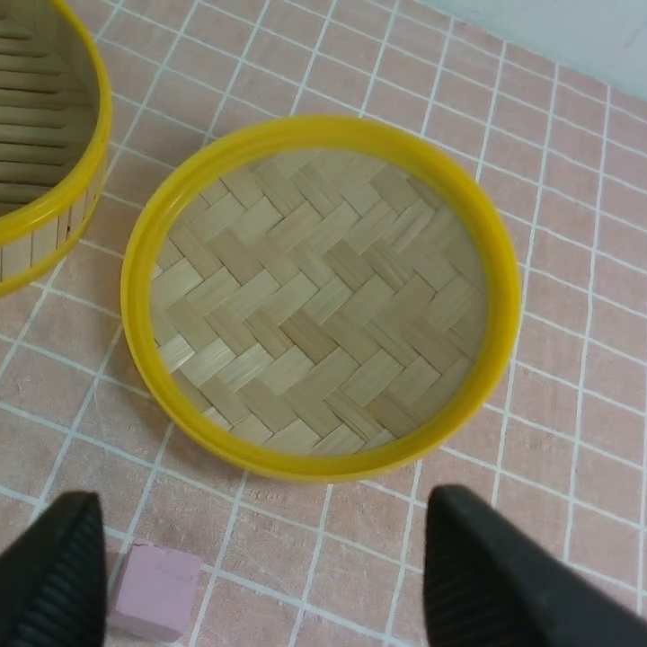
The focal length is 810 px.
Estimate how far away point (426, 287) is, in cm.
48.1
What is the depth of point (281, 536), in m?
0.440
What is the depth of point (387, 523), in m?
0.458
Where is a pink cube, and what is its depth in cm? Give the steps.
Location: (150, 614)
Edges: (119, 582), (192, 603)
Size in pixels = sqrt((192 - 119)^2 + (603 - 582)^2) = 76 px
Actual size ≈ 3.5 cm
Distance from the camera = focal length * actual size / size in pixels = 810 * 3.5 / 76 = 37.3 cm
